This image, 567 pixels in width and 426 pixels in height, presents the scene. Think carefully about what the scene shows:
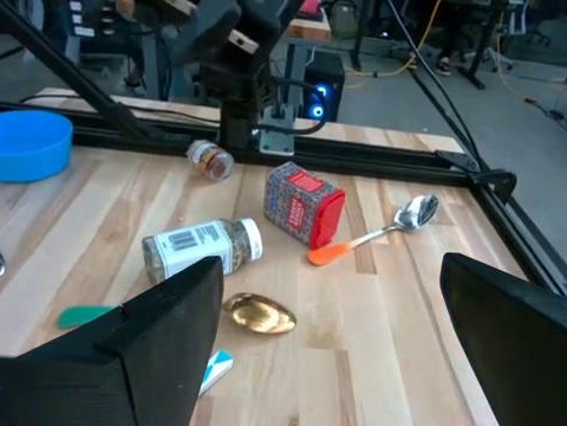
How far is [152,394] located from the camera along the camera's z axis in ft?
0.225

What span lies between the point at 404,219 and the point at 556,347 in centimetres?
42.9

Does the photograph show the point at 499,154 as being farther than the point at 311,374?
Yes

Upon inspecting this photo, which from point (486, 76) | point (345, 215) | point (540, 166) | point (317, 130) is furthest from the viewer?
point (486, 76)

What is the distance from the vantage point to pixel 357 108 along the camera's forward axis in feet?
10.586

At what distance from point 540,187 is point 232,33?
109.47 inches

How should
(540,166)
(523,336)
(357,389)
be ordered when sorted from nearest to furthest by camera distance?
(523,336)
(357,389)
(540,166)

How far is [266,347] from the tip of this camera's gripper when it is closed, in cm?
24.6

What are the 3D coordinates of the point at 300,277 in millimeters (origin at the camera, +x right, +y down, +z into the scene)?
(18, 67, 402)

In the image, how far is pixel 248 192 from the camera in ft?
1.693

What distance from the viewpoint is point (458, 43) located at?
4.451 metres

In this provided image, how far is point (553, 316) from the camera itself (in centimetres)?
6.6

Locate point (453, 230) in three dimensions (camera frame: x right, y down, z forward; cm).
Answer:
(22.4, 2.3, 49.6)

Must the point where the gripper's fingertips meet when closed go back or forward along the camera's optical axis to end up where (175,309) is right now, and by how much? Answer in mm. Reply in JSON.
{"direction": "back", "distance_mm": 32}

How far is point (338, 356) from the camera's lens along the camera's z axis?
13.04 inches

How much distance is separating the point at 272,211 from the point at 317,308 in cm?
13.6

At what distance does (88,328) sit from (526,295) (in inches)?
3.26

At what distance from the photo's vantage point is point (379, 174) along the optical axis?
578 millimetres

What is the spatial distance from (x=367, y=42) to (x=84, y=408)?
523.7 cm

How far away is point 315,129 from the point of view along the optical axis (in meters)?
0.640

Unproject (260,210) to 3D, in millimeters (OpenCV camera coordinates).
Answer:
(-28, -4, 488)

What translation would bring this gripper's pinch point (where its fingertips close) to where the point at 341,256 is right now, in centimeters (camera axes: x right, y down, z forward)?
(5.0, 3.0, 32.5)

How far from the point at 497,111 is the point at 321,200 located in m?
3.928

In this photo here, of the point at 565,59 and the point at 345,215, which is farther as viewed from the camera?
the point at 565,59

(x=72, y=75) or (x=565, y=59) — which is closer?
(x=72, y=75)

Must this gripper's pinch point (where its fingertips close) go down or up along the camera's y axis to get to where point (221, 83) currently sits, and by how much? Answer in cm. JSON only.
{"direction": "up", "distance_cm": 18.1}

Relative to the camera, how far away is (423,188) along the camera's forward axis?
57.2 cm
